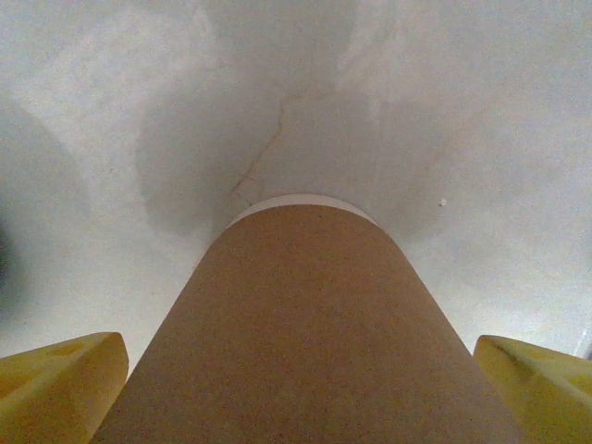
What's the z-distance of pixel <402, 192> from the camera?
10.5 centimeters.

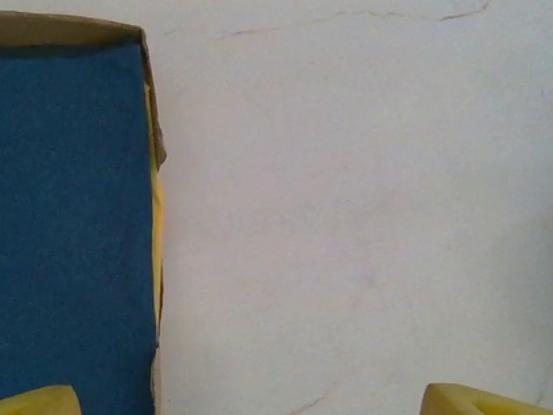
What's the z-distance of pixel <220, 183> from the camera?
28.2 centimeters.

